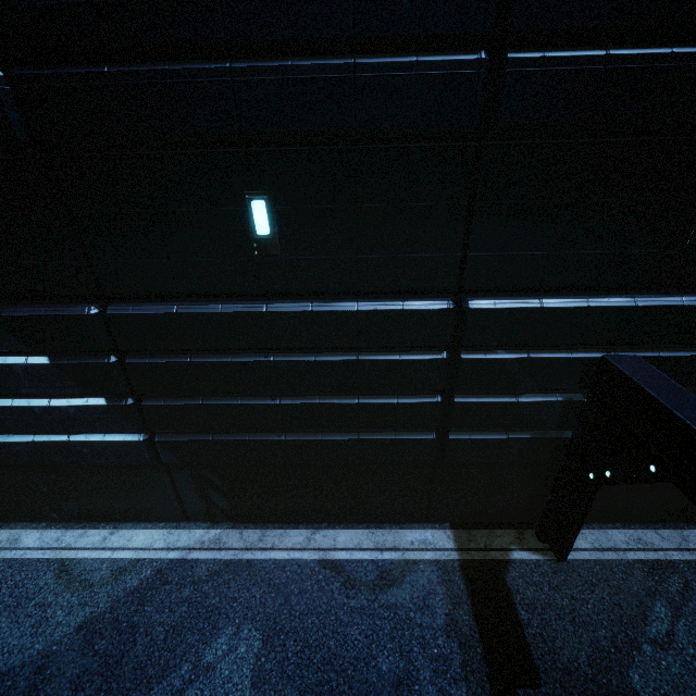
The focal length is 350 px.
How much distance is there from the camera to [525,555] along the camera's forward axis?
793 cm

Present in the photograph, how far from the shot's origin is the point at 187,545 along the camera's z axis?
8312 mm

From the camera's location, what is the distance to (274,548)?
26.9 ft

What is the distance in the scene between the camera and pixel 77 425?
7.00 m

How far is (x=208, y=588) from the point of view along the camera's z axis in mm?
7461

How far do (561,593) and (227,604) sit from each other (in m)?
6.93

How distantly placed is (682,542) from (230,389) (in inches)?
425

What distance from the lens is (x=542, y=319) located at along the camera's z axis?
226 inches

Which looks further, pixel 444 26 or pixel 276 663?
pixel 276 663

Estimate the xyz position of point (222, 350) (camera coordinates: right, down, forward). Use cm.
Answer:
(-230, 5, 636)

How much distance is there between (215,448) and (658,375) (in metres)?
7.97

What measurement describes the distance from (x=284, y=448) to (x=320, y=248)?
13.6ft

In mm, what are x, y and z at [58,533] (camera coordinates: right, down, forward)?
(-7216, 4616, 8664)

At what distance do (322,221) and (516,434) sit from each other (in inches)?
218

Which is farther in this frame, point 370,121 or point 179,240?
point 179,240

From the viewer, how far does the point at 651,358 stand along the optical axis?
239 inches

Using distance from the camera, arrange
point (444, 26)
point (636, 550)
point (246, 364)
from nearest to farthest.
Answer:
point (444, 26), point (246, 364), point (636, 550)

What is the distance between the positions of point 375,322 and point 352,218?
5.51 ft

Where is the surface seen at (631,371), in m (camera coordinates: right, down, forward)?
(4.50, 0.37, 5.52)

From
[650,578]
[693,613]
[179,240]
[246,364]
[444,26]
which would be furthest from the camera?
[650,578]

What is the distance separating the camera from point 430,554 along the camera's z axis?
26.2ft

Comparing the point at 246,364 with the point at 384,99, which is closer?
the point at 384,99

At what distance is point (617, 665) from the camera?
20.4ft
